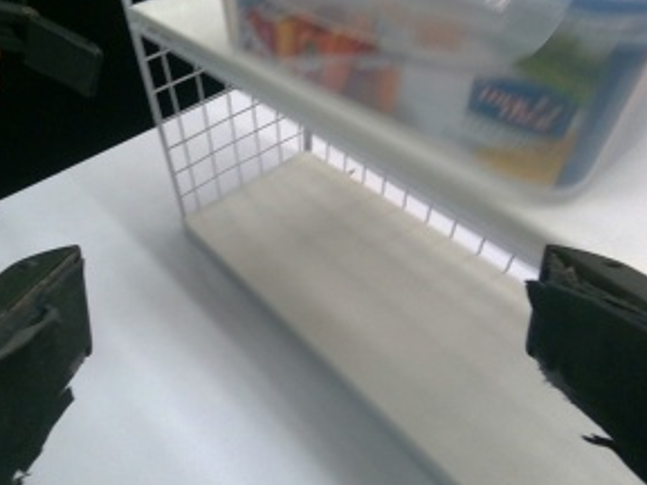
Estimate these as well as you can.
Is the surface at x=499, y=427 farther from the camera than the point at x=376, y=295, or is it the other way around?
The point at x=376, y=295.
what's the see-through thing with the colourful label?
a plastic container
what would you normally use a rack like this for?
storing things on its shelves
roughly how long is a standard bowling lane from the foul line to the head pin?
it's about 18 metres, or 60 feet, long.
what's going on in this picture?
a gripper with dark, worn fingers is facing a small two-level rack with mesh sides on a white surface, with a see-through plastic container on its upper shelf.
For the surface at x=126, y=412 and the surface at x=277, y=23, how much farther from the camera is the first (centimeters)?
11.4 centimetres.
Determine whether the surface at x=371, y=434 is located at a distance greater than 17 centimetres from the camera.
Yes.
